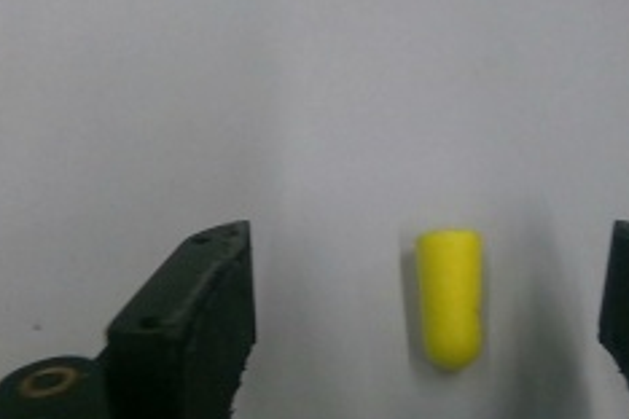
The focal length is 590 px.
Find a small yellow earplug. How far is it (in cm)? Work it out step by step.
Pixel: (447, 248)
Edges: (448, 232), (448, 369)
Apparent size = 369 − 232 = 137 px
Actual size ≈ 2.5 cm
Depth = focal length × actual size ÷ apparent size = 590 × 2.5 ÷ 137 = 10.8 cm
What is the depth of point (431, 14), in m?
0.134
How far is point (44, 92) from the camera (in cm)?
12.4
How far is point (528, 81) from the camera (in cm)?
13.1
